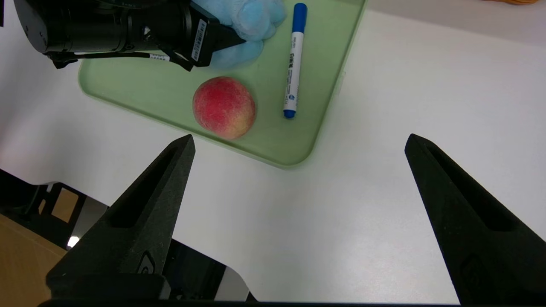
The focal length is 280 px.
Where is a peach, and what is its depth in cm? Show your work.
Pixel: (224, 107)
Opposite edges: (197, 89), (251, 125)
Apparent size = √((251 - 197)² + (125 - 89)²) = 65 px
True size ≈ 7.4 cm
Depth = focal length × true size / apparent size = 280 × 7.4 / 65 = 31.9 cm
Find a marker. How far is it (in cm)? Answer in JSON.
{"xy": [292, 65], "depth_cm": 34.3}
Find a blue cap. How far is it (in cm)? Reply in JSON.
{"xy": [298, 16], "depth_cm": 34.7}
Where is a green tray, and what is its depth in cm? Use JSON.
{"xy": [146, 85], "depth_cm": 40.6}
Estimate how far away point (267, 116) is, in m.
0.36
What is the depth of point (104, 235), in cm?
7.3
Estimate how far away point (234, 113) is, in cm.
31.0
